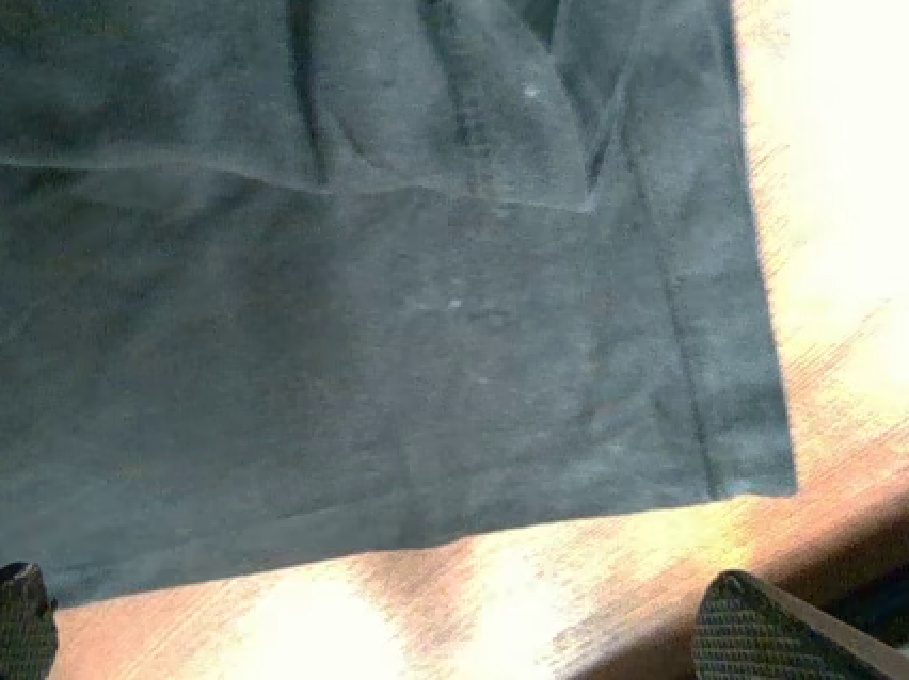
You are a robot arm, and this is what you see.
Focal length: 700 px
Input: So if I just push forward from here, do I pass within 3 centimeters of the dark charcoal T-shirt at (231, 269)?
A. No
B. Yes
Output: A
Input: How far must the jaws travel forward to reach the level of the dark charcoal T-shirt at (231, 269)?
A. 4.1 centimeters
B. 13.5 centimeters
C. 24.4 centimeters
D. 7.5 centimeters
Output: B
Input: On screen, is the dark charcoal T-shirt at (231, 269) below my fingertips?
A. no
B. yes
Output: A
